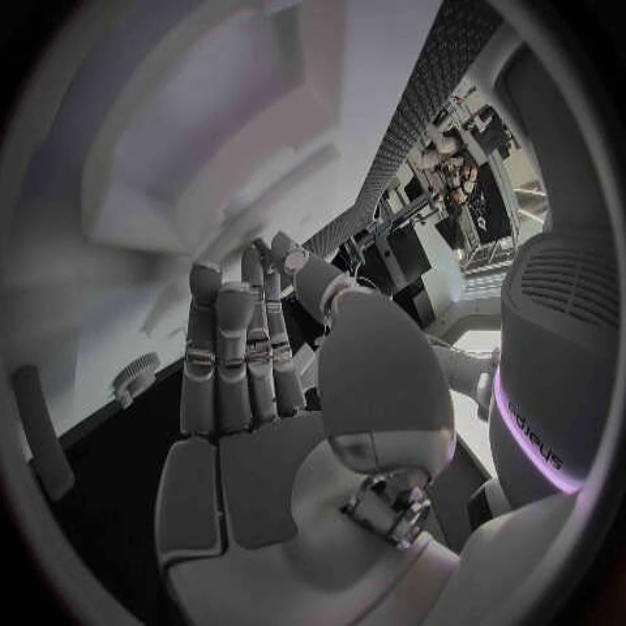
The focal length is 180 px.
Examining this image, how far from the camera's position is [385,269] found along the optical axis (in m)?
1.09

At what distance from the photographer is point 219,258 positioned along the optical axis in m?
0.11

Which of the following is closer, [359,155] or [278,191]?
[278,191]

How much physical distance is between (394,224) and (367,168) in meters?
1.07

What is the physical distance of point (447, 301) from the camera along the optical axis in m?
2.60

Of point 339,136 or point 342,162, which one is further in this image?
point 342,162

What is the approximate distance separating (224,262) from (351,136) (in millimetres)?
111

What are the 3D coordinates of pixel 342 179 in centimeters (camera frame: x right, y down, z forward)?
(2.9, -9.3, 13.5)

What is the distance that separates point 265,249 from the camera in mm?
120

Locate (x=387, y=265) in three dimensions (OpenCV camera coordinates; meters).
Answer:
(0.512, -0.242, 1.048)

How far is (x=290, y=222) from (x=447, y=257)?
11.187 ft

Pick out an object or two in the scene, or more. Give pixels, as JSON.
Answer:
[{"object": "board", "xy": [170, 145]}]

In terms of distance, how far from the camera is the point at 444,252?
2418 millimetres

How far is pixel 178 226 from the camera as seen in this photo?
6.2 centimetres

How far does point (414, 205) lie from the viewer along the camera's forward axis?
910 millimetres

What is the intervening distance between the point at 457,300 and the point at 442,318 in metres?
0.42

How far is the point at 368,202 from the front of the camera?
295 mm

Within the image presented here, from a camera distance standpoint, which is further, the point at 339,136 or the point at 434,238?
the point at 434,238
